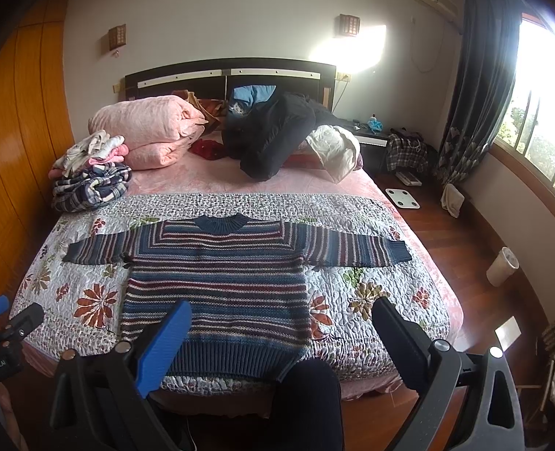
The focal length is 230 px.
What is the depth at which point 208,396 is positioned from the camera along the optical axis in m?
0.405

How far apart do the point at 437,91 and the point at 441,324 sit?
112.22 inches

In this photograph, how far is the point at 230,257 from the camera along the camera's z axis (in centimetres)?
66.7

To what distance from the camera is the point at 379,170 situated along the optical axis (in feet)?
7.205

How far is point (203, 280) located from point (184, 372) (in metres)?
0.268

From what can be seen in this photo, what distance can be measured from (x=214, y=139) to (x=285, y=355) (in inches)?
51.87

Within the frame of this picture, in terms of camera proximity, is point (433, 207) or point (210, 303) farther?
point (433, 207)

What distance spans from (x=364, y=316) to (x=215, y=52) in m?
2.164

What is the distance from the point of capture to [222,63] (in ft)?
5.088

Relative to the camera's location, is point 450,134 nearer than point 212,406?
No

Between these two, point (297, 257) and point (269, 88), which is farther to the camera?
point (269, 88)

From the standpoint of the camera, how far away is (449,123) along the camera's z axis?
192.0 centimetres

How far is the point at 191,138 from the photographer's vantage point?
1.223 m

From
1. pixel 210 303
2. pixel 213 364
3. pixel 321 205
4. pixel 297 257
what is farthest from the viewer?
pixel 321 205

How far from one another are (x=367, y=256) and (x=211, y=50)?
6.658 ft

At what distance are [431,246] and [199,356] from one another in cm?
175.6

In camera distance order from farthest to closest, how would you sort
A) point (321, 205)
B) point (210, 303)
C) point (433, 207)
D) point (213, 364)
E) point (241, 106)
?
1. point (433, 207)
2. point (241, 106)
3. point (321, 205)
4. point (210, 303)
5. point (213, 364)

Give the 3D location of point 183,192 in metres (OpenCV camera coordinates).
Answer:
(-0.420, -0.150, 0.932)

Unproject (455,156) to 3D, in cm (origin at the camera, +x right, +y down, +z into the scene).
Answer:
(210.8, -85.7, 192.9)

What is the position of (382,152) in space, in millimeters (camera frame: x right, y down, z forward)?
(1095, -775, 2064)

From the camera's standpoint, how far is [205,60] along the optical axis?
4.919 ft

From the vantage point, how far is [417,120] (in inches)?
83.64

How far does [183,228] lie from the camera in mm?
743
